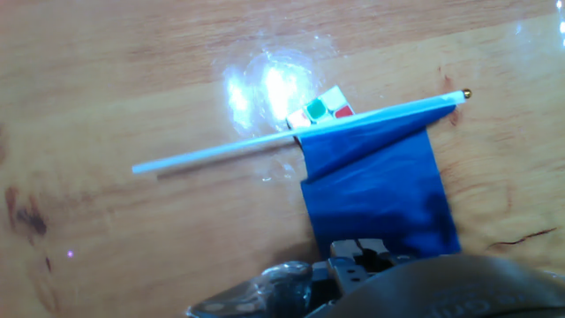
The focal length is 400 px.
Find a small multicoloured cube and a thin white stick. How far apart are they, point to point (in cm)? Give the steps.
Small multicoloured cube: at (328, 107), depth: about 35.4 cm
Thin white stick: at (454, 98), depth: about 34.7 cm
Offset in the image plane: about 10.8 cm
Depth offset = 35.4 - 34.7 = 0.7 cm
Total distance = sqrt(offset in the image plane^2 + depth offset^2) = sqrt(10.8^2 + 0.7^2) = 10.8 cm
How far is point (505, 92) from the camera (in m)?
0.408
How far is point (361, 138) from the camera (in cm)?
35.6
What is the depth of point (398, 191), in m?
0.410
